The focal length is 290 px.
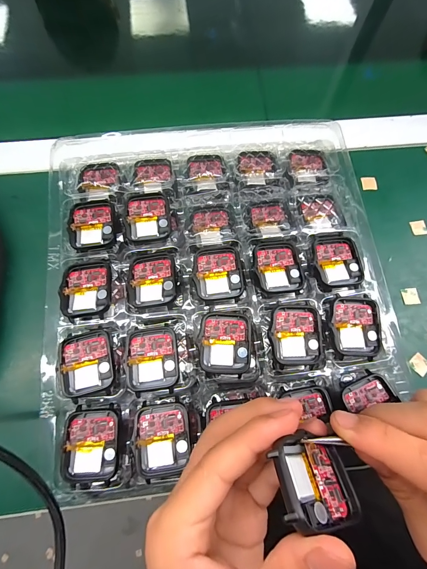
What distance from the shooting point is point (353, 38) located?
621 mm

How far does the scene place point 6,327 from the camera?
25.2 cm

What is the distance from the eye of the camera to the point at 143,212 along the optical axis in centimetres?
24.4

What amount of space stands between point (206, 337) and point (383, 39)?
4.824 feet

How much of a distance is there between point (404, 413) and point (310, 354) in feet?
0.24

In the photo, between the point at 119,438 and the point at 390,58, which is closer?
the point at 119,438

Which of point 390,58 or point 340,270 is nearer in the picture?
point 340,270

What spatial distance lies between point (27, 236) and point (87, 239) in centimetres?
8.9

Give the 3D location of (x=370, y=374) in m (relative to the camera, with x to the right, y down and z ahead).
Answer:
(0.115, 0.066, 0.211)

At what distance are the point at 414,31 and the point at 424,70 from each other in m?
0.13

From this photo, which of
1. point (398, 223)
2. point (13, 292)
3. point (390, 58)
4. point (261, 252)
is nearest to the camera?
point (261, 252)

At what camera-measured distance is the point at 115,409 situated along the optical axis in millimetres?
201

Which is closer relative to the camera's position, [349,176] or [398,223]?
[349,176]

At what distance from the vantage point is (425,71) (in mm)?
1040

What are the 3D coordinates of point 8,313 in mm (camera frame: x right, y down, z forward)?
(-182, 25, 254)

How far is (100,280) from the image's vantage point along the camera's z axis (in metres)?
0.22

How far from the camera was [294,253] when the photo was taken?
0.24 metres

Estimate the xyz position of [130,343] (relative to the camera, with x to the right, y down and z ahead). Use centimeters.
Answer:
(-6.1, 4.4, 21.1)

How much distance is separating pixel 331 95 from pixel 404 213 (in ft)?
1.90

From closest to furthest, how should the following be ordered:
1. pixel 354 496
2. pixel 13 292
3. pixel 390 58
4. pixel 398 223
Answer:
pixel 354 496 < pixel 13 292 < pixel 398 223 < pixel 390 58

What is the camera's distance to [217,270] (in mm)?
231

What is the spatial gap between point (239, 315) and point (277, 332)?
30mm

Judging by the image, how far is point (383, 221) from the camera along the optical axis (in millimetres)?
290
